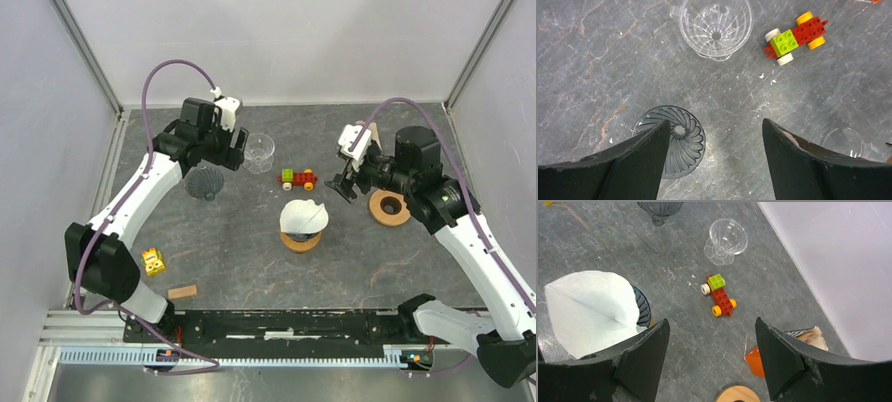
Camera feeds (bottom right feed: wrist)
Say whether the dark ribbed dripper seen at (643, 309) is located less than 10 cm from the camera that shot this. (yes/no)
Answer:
no
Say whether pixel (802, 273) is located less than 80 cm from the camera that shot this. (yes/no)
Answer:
yes
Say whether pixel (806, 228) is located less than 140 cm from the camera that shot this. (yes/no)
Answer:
yes
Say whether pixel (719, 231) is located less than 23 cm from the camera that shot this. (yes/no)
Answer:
no
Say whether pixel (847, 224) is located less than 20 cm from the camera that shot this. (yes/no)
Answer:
no
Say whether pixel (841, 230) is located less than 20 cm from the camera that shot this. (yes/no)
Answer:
no
